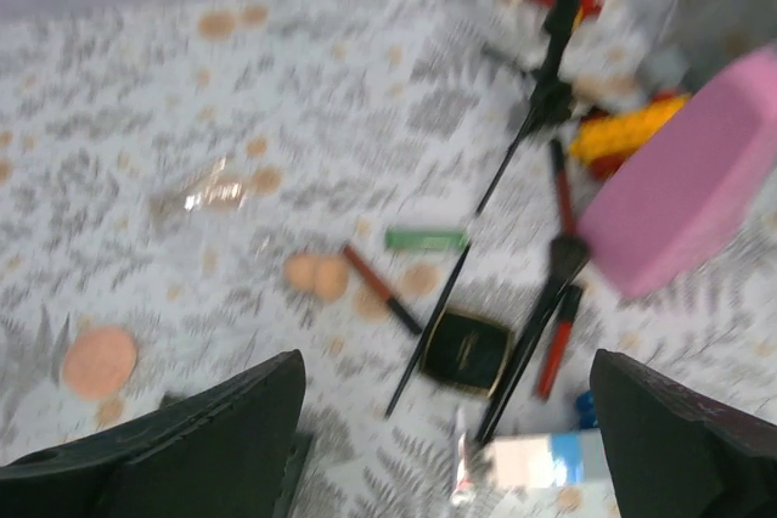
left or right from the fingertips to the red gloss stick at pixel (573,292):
right
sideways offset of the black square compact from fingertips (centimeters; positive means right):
1.6
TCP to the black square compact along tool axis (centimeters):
15.9
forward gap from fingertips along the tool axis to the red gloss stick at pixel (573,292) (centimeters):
20.2
